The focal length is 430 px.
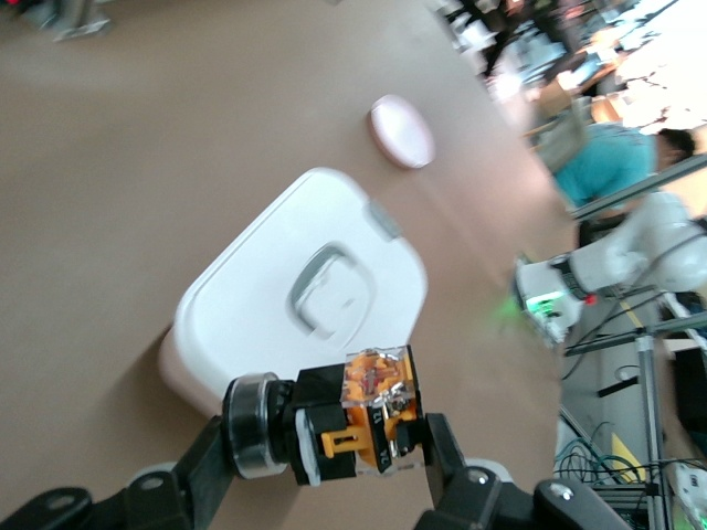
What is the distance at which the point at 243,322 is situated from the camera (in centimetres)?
40.2

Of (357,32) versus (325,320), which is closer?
(325,320)

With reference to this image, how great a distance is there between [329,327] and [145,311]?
0.220m

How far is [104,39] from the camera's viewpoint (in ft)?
1.925

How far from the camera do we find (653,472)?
4.547ft

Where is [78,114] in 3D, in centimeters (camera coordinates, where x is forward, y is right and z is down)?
(52.9, -34.7, -19.5)

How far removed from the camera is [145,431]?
454 millimetres

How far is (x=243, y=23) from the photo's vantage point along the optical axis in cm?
78.6

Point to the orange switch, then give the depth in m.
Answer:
(359, 424), 0.136 m

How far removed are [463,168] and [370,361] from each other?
1.097m

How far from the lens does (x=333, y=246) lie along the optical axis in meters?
0.516

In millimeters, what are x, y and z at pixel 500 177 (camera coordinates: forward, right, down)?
(1323, 445, -288)

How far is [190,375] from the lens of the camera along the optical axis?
37.0 centimetres

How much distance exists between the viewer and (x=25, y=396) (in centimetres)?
40.0

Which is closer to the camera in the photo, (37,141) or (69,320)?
(69,320)

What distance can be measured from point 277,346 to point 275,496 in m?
0.228

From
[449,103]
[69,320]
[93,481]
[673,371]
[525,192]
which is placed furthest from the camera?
[673,371]

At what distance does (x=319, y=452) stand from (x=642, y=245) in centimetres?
103.6
